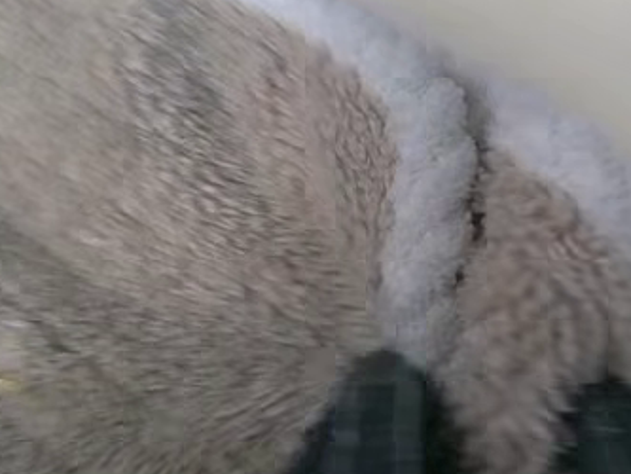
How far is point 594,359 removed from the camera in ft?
0.239

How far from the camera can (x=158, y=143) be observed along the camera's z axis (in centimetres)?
11.9

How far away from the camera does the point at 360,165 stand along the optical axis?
0.102 m

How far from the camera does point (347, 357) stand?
0.098 meters

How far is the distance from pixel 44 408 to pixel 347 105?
0.185ft

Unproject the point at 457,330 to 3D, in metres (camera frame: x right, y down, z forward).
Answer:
(0.015, 0.010, 0.080)

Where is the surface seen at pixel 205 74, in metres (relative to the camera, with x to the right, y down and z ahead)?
(-0.016, -0.024, 0.119)

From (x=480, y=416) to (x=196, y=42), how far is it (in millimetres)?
76

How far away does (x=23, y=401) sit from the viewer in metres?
0.102

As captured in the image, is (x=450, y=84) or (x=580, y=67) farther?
(x=580, y=67)

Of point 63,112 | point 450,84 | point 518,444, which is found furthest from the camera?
point 63,112

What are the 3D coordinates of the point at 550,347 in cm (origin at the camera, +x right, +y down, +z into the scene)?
(2.4, 1.1, 7.4)

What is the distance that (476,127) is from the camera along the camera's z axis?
9.4cm

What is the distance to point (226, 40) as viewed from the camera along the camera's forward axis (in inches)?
4.66

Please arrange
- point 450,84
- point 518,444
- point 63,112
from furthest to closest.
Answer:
1. point 63,112
2. point 450,84
3. point 518,444

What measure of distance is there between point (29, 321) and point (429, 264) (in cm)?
5.9

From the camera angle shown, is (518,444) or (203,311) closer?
(518,444)

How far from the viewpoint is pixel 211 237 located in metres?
0.111

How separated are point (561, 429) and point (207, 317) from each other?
0.178ft

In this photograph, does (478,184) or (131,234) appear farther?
(131,234)

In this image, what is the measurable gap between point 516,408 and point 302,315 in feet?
0.125

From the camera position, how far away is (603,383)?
0.236 ft

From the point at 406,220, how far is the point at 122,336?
4.4 cm
